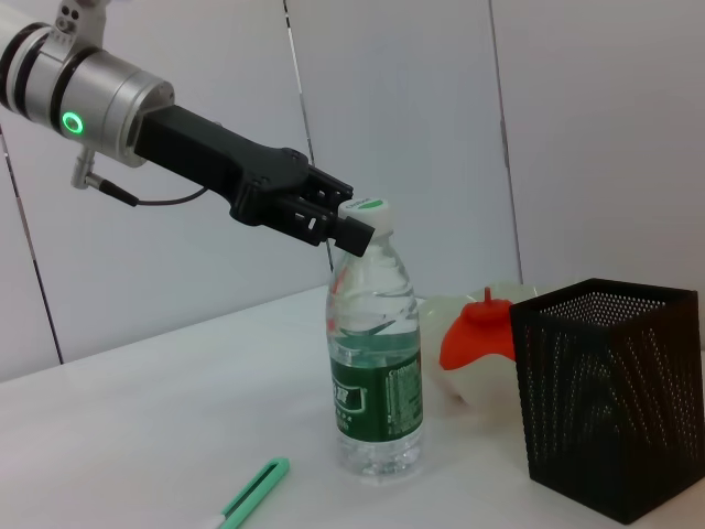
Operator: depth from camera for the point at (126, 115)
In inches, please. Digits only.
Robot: 15.6
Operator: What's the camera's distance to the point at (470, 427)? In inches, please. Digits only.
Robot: 19.3
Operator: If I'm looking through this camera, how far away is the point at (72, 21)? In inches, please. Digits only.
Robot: 15.3
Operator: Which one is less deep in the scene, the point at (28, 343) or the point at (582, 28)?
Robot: point at (582, 28)
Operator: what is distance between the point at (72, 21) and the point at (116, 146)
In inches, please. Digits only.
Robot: 2.9
